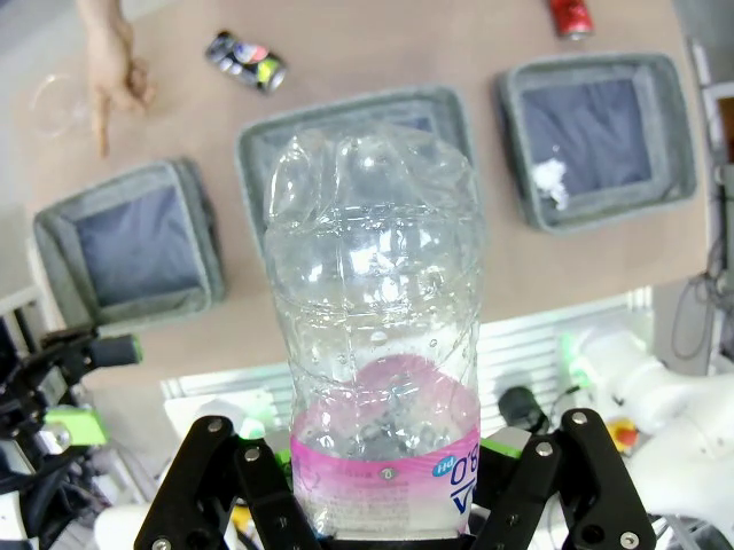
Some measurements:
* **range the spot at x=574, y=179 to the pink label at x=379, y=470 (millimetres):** 579
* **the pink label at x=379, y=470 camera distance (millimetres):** 93
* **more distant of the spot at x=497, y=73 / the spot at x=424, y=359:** spot at x=497, y=73
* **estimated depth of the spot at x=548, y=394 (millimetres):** 803
